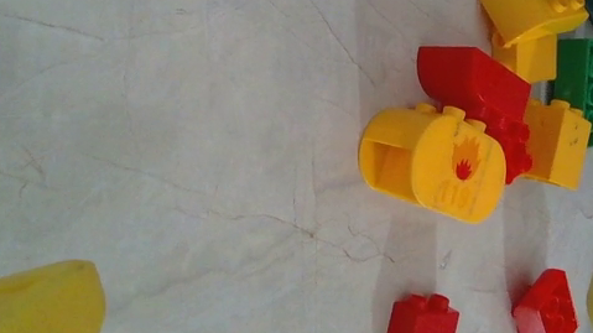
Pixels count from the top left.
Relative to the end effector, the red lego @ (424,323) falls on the right.
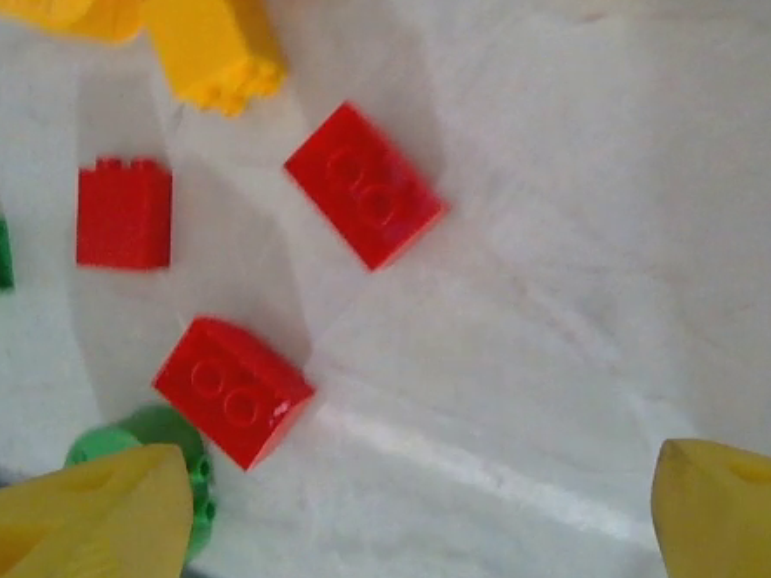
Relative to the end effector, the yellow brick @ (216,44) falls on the left.
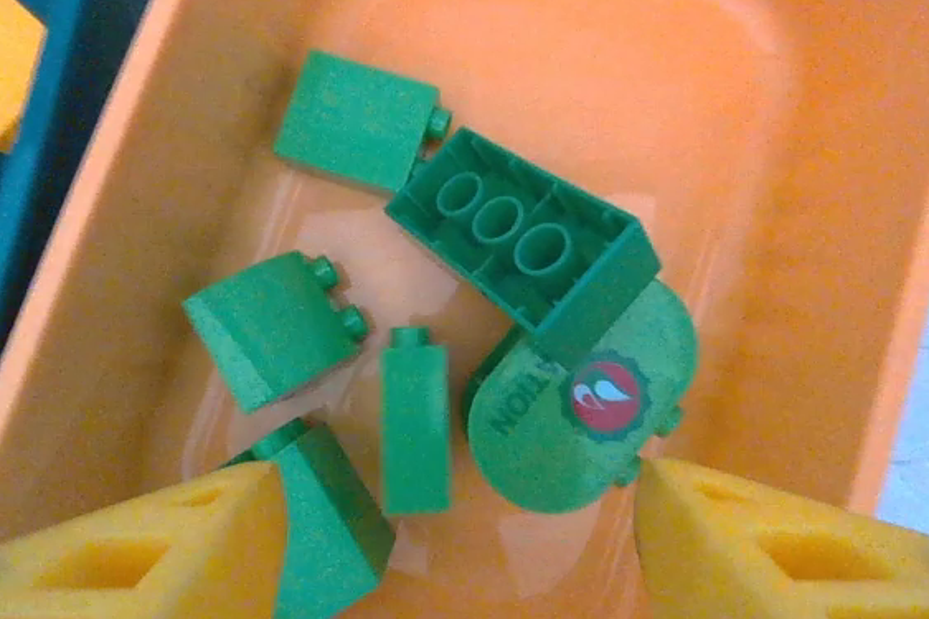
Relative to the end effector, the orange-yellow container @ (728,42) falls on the right.
